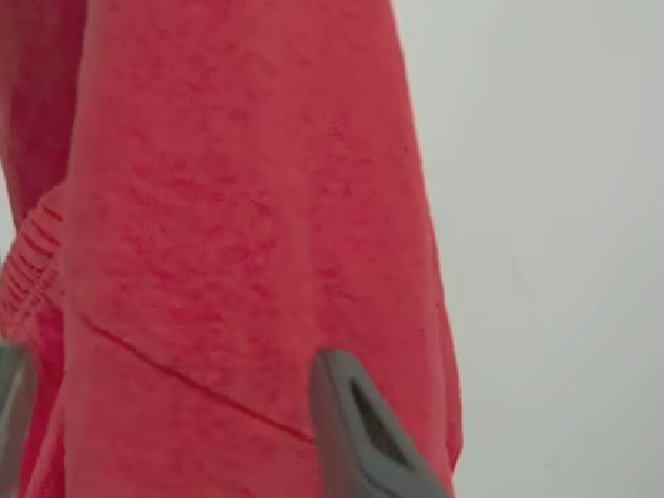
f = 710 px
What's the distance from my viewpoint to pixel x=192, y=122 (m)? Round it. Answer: That's 0.11 m.
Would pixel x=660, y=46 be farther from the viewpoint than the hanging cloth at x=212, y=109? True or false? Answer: True
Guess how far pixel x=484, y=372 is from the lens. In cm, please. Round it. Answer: Approximately 70 cm.
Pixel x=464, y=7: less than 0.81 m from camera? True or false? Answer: True
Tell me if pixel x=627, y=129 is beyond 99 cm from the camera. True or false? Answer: False
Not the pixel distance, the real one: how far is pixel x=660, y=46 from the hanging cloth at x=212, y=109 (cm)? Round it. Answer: Straight line: 53 cm.
